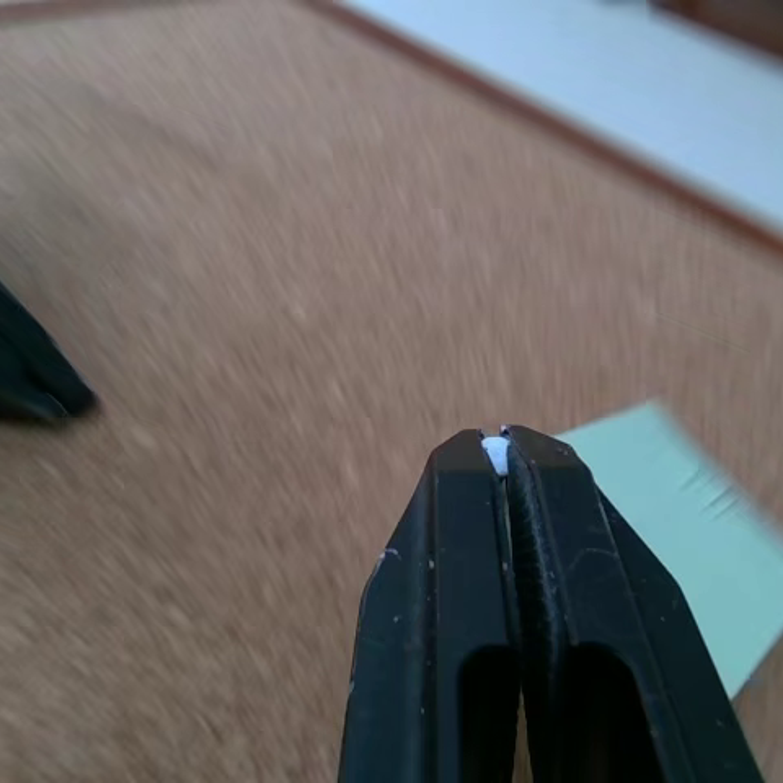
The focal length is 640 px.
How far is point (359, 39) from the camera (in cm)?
29.7
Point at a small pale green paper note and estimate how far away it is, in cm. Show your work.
Pixel: (697, 540)
Endpoints: (632, 407), (782, 633)
Span in the image = √((782 − 632)² + (633 − 407)²) = 271 px
Actual span ≈ 5.9 cm
Depth = focal length × actual span ÷ span in the image = 640 × 5.9 ÷ 271 = 13.9 cm
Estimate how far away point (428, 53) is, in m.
0.30
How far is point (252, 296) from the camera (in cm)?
16.7
